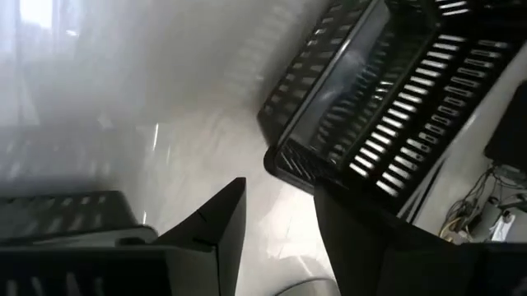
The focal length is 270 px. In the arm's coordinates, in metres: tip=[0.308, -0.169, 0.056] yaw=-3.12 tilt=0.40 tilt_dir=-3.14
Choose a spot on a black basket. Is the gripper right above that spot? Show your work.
Black basket: pixel (39, 218)
Spot straight below the gripper: (238, 142)
Offset right in the picture ≈ -0.092 m
Offset up in the picture ≈ -0.005 m
Picture right, in the arm's axes = (cos(yaw), sin(yaw)) = (cos(-3.12), sin(-3.12)) = (-1.000, -0.022)
Picture up, in the arm's axes = (-sin(yaw), cos(yaw)) = (0.022, -1.000)
Move = offset right × picture right + offset up × picture up = -0.092 × (-1.000, -0.022) + (-0.005) × (0.022, -1.000) = (0.092, 0.007) m
New position = tip + move = (0.308, -0.169) + (0.092, 0.007) = (0.400, -0.162) m
Distance to move = √(0.092² + 0.007²) = 0.092 m
Lined up (within 0.02 m)? 0.092 ≥ 0.02, so no
